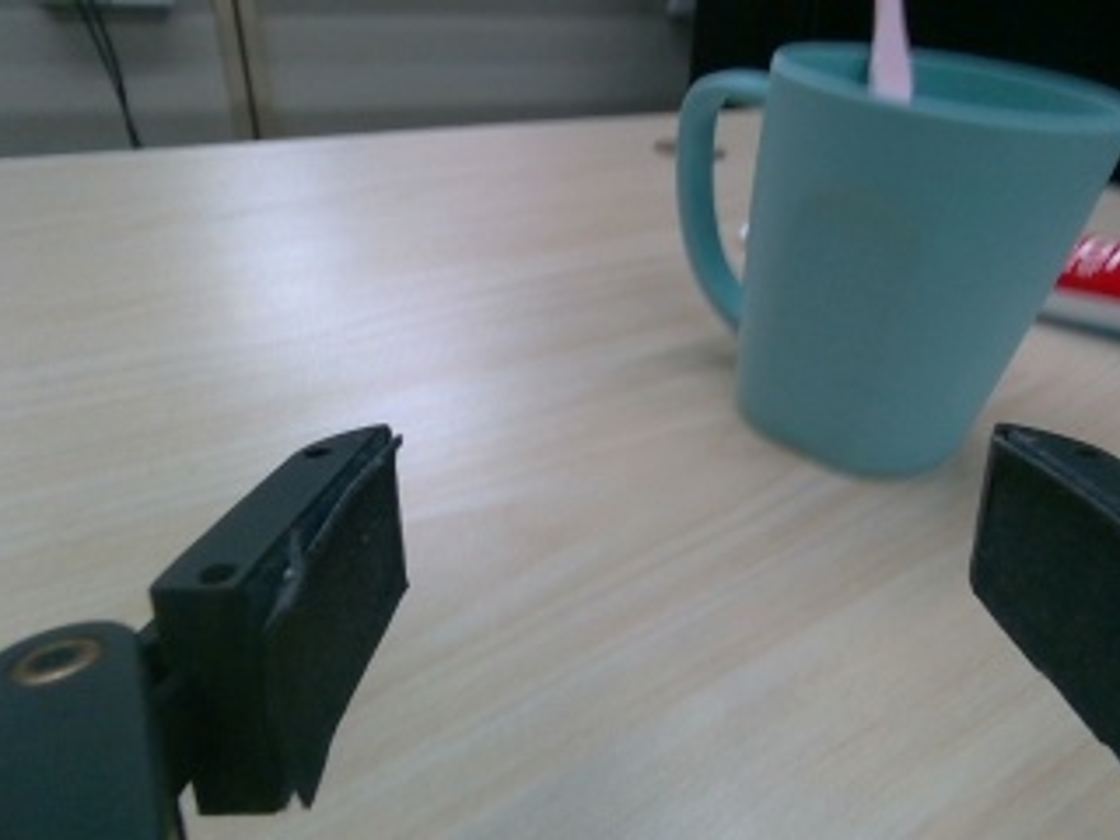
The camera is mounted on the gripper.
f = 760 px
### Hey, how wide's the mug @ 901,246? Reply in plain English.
To fit around the mug @ 901,246, the fingers should spread 11.4 cm.

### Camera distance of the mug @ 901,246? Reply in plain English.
The range from the camera to the mug @ 901,246 is 17.4 cm.

